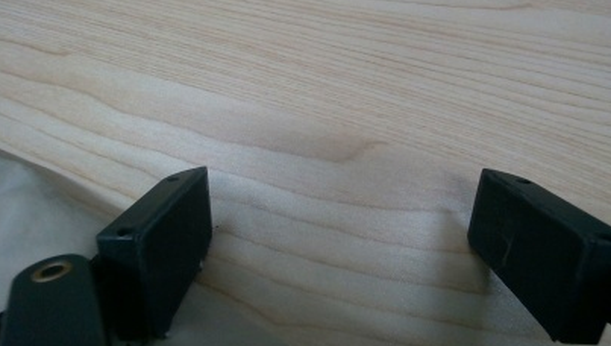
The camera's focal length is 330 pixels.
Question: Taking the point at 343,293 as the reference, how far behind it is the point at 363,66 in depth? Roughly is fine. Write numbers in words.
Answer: Four centimetres

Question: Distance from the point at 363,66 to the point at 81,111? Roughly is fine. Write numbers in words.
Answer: Eleven centimetres

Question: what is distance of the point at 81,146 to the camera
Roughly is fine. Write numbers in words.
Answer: Twelve centimetres

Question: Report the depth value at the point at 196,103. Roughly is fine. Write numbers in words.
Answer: Twelve centimetres

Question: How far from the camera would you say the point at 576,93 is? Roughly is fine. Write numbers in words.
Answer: Thirteen centimetres

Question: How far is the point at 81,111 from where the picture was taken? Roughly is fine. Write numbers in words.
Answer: Twelve centimetres

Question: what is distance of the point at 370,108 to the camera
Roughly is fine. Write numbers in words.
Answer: Twelve centimetres

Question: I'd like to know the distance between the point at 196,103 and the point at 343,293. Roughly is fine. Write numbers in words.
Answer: Nine centimetres

